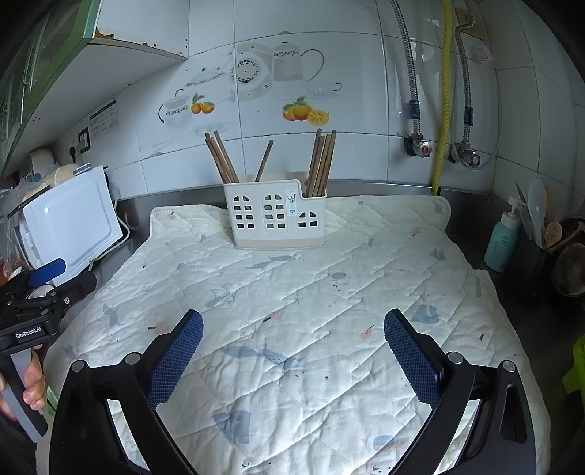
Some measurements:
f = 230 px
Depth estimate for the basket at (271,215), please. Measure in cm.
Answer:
42.1 centimeters
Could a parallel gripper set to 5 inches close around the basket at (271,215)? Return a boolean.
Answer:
false
